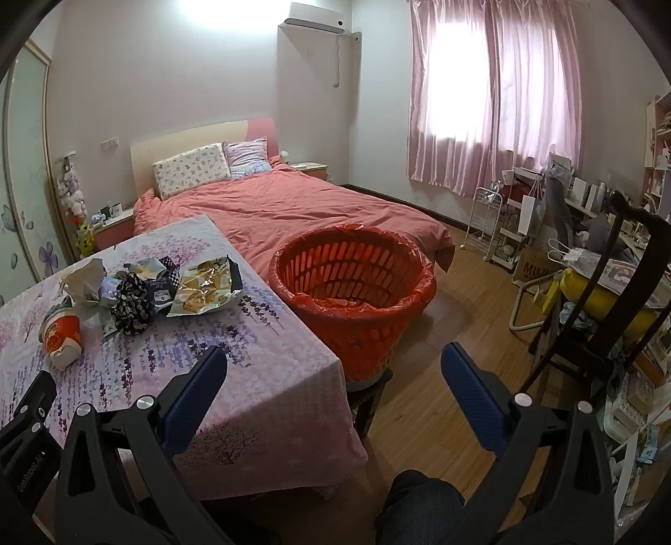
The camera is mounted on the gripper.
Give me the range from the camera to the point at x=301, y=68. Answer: Estimated at 2.20 m.
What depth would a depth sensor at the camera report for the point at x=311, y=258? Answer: Looks like 0.53 m.
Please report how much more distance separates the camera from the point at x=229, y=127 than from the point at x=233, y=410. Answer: By about 1.83 m.
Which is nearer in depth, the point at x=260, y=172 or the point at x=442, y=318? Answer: That would be the point at x=442, y=318.
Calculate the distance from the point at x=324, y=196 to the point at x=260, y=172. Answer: Looks like 0.94 m.
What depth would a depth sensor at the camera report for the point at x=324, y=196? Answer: About 1.57 m.
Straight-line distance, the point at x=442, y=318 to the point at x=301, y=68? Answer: About 2.85 m.
